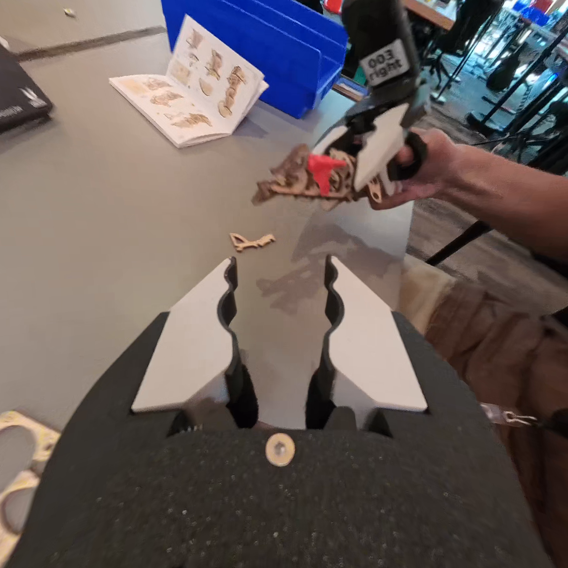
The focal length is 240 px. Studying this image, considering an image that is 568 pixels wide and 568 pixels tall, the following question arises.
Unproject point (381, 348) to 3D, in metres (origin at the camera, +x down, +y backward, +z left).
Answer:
(0.021, -0.078, -0.032)

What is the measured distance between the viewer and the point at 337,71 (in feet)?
1.604

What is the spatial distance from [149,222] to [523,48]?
5.304m

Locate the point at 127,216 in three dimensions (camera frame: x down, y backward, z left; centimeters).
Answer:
(-6.9, -24.5, 16.1)

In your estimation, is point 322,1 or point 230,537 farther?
point 322,1

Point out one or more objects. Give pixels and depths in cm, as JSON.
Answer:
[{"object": "blue bin", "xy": [277, 52], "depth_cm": 37.3}, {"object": "grey table", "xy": [107, 215], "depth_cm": 23.9}, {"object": "open instruction booklet", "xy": [196, 89], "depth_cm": 37.2}]

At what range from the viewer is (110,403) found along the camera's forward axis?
2.43 inches

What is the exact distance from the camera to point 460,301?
322 millimetres

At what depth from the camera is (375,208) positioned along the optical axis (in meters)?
0.292

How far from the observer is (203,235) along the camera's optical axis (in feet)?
0.848

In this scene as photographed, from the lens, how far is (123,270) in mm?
216

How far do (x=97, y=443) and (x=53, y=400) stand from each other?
0.159 meters

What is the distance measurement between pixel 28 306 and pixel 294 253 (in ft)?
0.774

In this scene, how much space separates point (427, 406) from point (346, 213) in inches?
12.46

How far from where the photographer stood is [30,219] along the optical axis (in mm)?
216

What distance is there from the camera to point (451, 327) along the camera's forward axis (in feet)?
0.988

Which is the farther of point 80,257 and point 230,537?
point 80,257

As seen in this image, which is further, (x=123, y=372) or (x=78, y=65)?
(x=78, y=65)
